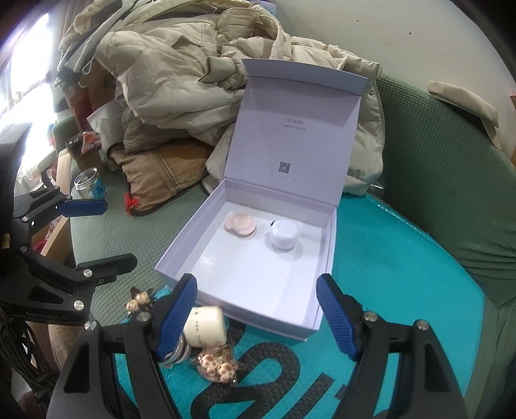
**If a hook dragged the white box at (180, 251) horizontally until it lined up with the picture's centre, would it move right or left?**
right

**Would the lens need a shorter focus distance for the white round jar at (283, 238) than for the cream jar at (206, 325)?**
no

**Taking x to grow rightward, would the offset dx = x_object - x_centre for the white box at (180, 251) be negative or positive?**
negative

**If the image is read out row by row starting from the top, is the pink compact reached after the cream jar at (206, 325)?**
no

